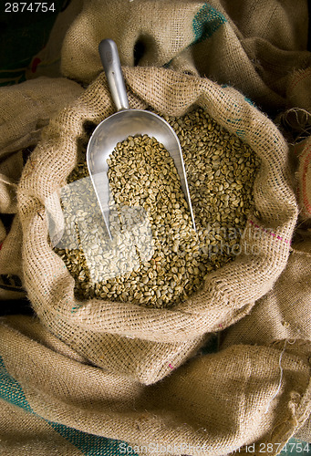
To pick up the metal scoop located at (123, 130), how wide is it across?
12.7 cm
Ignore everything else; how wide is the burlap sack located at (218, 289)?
45.8 cm
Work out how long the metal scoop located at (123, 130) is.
31.8 cm
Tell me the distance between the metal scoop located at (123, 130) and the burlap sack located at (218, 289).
29.7 cm
